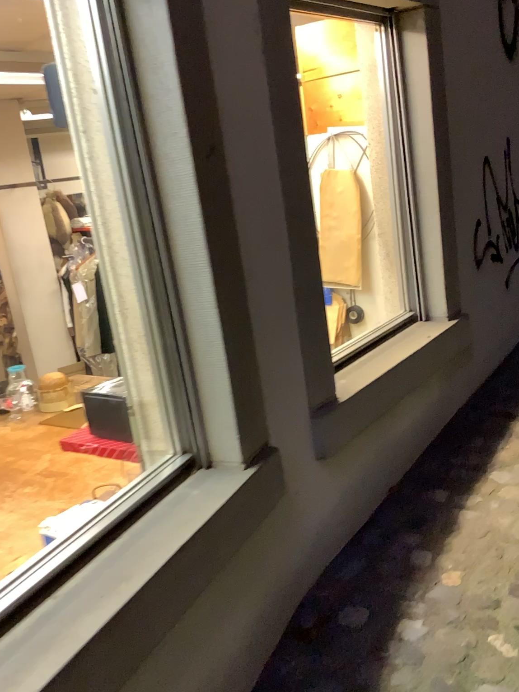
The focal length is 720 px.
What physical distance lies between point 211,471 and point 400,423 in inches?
38.4

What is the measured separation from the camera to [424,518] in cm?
228

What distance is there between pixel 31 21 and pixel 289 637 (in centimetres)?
259

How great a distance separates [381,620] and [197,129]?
1.31 metres

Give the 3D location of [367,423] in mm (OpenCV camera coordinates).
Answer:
(346, 251, 2296)

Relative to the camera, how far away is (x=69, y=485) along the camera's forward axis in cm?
285

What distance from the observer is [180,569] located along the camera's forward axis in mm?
1431

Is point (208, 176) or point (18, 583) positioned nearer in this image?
point (18, 583)

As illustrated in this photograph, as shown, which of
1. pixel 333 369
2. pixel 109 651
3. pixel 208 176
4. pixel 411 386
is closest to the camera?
pixel 109 651

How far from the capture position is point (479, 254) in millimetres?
3190

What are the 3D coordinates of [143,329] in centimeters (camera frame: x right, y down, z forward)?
(-29, -4, 183)

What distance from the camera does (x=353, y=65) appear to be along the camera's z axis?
8.13 feet

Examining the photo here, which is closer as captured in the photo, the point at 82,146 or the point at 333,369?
the point at 82,146

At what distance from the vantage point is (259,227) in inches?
72.2

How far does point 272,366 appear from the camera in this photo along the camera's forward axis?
74.6 inches

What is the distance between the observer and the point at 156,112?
155 centimetres

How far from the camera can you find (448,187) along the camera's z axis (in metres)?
2.82

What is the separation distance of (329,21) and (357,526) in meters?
1.63

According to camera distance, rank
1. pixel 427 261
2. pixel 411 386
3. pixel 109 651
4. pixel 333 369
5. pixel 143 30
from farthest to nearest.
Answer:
1. pixel 427 261
2. pixel 411 386
3. pixel 333 369
4. pixel 143 30
5. pixel 109 651

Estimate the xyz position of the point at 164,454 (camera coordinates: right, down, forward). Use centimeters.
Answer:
(-25, 28, 185)

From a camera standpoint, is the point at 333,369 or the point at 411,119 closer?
the point at 333,369

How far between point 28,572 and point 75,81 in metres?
1.11

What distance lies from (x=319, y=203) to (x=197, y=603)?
1.31 meters
